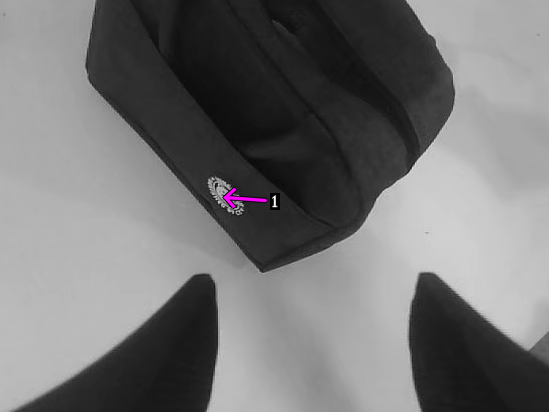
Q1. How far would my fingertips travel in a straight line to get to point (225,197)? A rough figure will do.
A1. around 9 in

